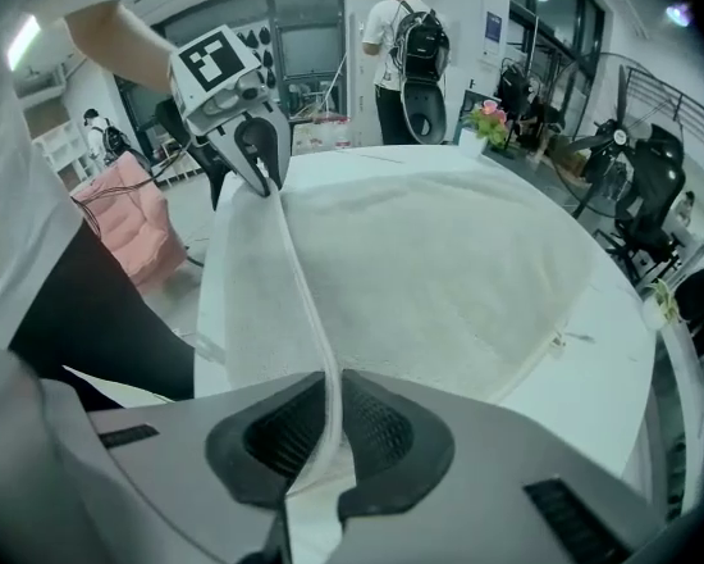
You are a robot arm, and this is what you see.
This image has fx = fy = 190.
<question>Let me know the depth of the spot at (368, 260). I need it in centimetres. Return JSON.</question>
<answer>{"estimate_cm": 19.1}</answer>
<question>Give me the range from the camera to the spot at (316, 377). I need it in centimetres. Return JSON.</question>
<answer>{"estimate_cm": 10.3}</answer>
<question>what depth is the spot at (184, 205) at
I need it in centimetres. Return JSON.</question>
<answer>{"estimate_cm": 168.8}</answer>
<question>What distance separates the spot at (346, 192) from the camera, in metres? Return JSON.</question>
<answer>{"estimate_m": 0.273}</answer>
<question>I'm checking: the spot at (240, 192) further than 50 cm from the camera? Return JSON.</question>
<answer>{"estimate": false}</answer>
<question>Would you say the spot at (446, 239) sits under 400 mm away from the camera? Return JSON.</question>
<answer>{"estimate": true}</answer>
